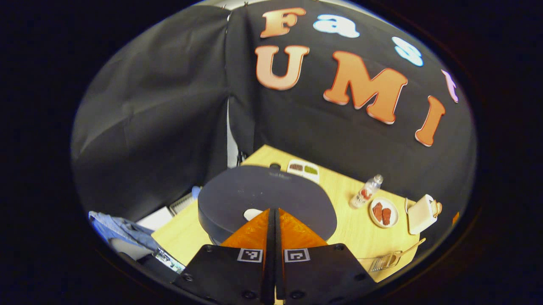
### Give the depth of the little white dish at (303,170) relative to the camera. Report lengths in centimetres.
61.5 centimetres

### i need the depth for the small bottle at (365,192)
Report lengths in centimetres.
40.3 centimetres

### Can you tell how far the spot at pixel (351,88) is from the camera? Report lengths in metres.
0.470 metres

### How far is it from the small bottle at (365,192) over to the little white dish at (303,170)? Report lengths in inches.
11.9 inches

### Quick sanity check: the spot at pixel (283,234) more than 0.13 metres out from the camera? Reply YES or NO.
NO

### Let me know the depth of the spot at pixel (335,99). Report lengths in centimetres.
53.8 centimetres

